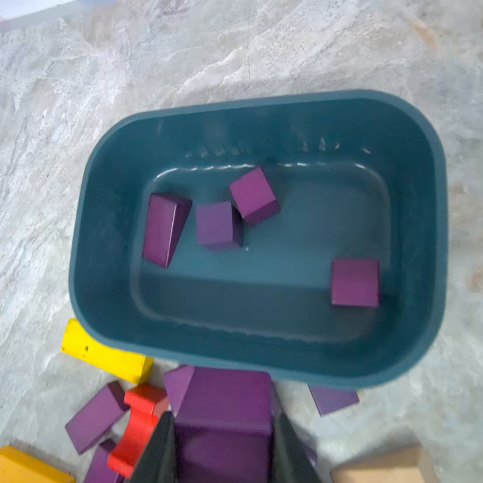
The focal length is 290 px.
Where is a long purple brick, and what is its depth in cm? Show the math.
Position in the image: (105, 408)
Edge pixels: (72, 442), (123, 391)
Apparent size = √((123 − 72)² + (442 − 391)²) = 72 px
True size ≈ 6.2 cm
Distance = focal length × true size ÷ apparent size = 290 × 6.2 ÷ 72 = 25.0 cm
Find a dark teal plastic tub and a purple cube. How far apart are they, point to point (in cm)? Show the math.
Dark teal plastic tub: pixel (349, 153), depth ≈ 21.7 cm
Purple cube: pixel (250, 189), depth ≈ 21.6 cm
Offset across the image ≈ 7.8 cm
Depth offset = 21.7 − 21.6 = 0.1 cm
Total distance = √(offset across the image² + depth offset²) = √(7.8² + 0.1²) = 7.8 cm
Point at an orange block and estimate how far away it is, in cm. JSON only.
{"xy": [123, 459], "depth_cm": 22.2}
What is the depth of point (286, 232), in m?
0.231
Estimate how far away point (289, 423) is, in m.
0.087
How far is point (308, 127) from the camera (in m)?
0.202
